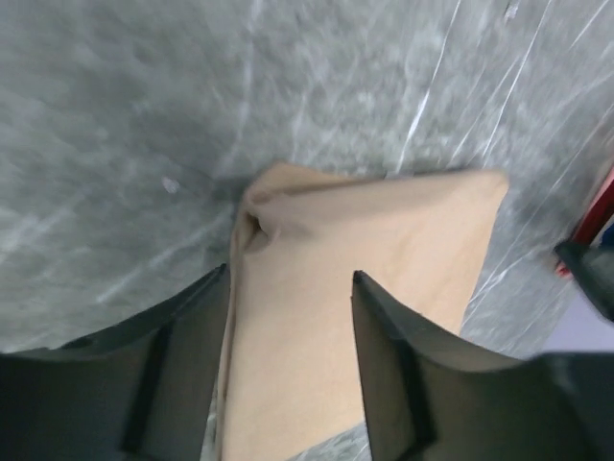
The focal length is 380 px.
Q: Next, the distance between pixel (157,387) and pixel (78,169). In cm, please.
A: 10.9 centimeters
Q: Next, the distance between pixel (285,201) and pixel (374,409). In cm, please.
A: 11.7 centimeters
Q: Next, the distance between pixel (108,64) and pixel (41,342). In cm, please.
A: 12.7 centimeters
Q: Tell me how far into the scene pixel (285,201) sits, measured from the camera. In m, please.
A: 0.195 meters
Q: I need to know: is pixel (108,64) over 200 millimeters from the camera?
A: No
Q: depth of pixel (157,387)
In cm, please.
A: 8.0 centimeters
